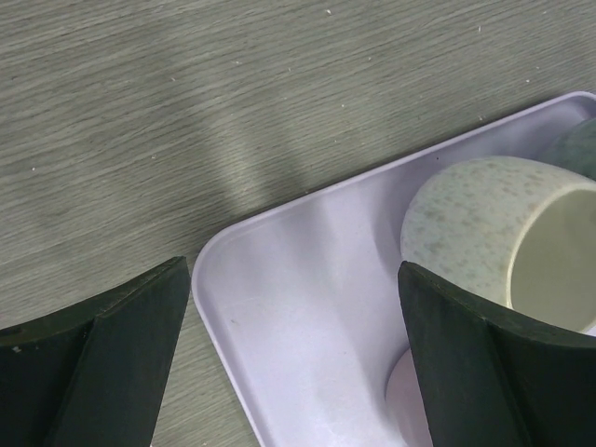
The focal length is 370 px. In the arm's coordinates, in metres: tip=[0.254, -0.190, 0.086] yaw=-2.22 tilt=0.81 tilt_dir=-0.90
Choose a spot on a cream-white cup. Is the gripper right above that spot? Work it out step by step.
Cream-white cup: pixel (501, 225)
Spot straight below the gripper: (263, 241)
Error right in the picture ≈ 0.087 m
Error up in the picture ≈ 0.017 m
Picture right, in the arm's axes = (cos(yaw), sin(yaw)) = (cos(-2.22), sin(-2.22)) = (-0.605, -0.797)
Picture up, in the arm's axes = (-sin(yaw), cos(yaw)) = (0.797, -0.605)
Move = error right × picture right + error up × picture up = 0.087 × (-0.605, -0.797) + 0.017 × (0.797, -0.605) = (-0.039, -0.080) m
Goal = tip + move = (0.254, -0.190) + (-0.039, -0.080) = (0.215, -0.270) m
Distance to move = √((-0.039)² + (-0.080)²) = 0.089 m
Lined up (within 0.02 m)? 0.089 ≥ 0.02, so no
